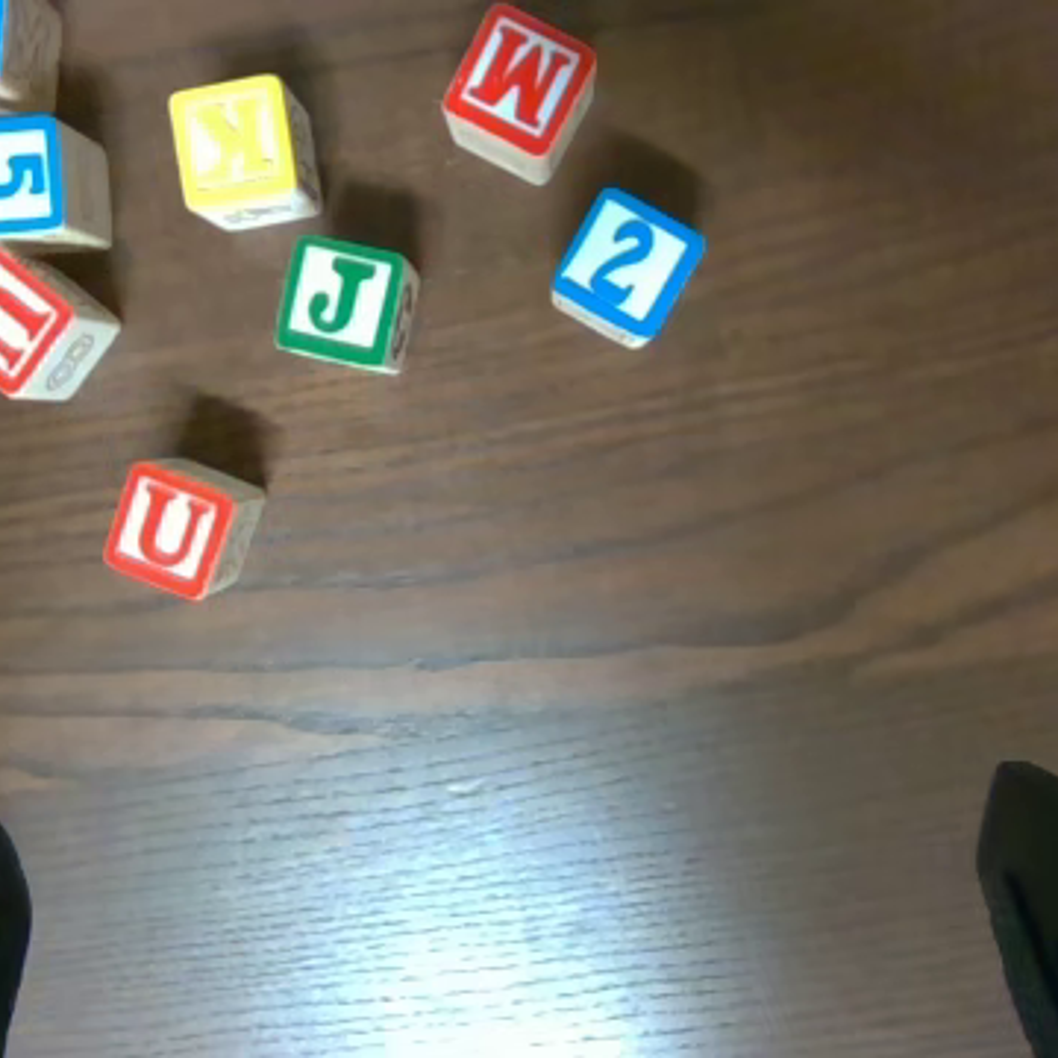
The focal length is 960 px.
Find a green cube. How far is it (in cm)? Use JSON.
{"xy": [351, 292], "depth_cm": 24.7}
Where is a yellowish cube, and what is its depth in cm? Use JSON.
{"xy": [239, 119], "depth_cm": 24.5}
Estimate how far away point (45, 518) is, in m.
0.29
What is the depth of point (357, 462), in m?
0.28
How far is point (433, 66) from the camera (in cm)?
26.9
